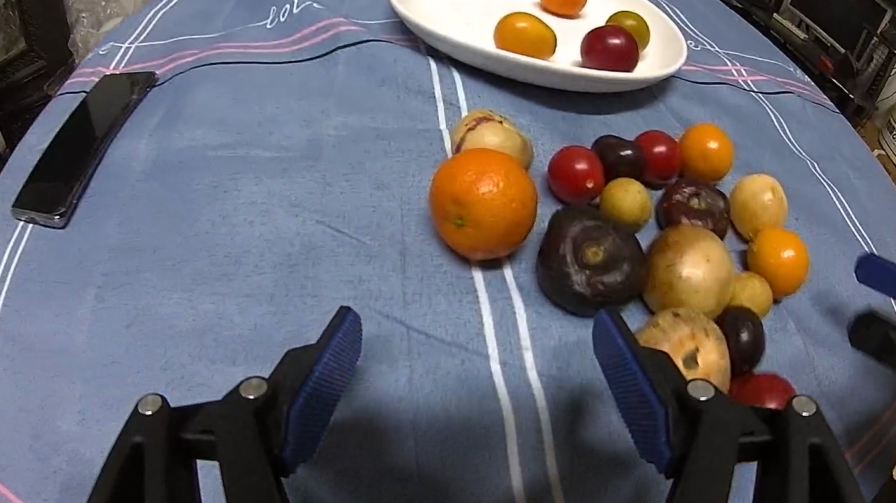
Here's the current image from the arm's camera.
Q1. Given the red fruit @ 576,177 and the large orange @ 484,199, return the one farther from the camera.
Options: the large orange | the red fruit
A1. the red fruit

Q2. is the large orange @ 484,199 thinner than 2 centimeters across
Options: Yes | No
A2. No

